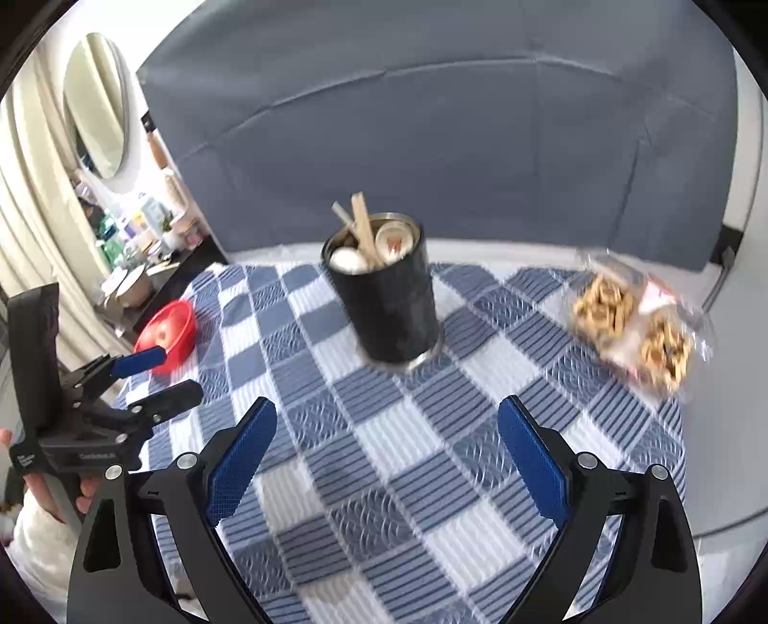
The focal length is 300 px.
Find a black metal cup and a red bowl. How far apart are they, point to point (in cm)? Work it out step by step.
Black metal cup: at (390, 302), depth ≈ 28.4 cm
Red bowl: at (172, 330), depth ≈ 44.5 cm
Gap in the image plane ≈ 39.8 cm
Depth gap = 44.5 - 28.4 = 16.1 cm
Straight-line distance = √(gap in the image plane² + depth gap²) = √(39.8² + 16.1²) = 42.9 cm
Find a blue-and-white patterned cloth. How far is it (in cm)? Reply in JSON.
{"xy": [388, 503], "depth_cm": 26.1}
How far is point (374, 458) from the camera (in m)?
0.30
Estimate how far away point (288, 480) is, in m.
0.30
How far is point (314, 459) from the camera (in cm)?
31.1
